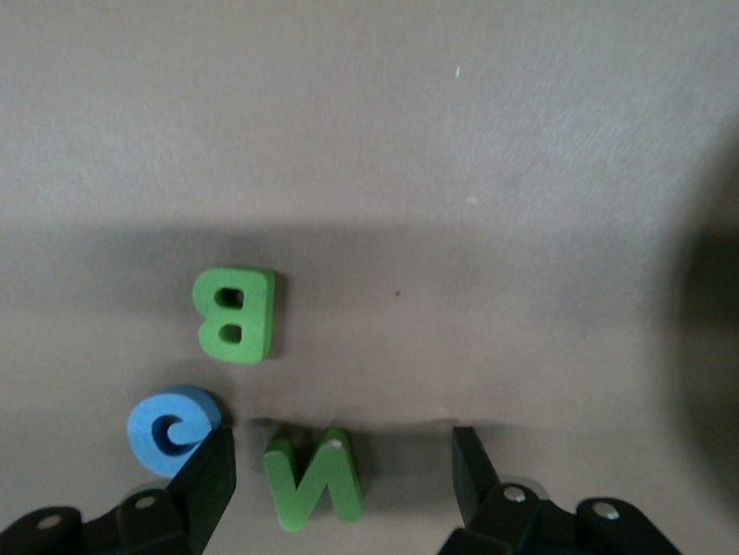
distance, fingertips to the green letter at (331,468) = 0.014 m
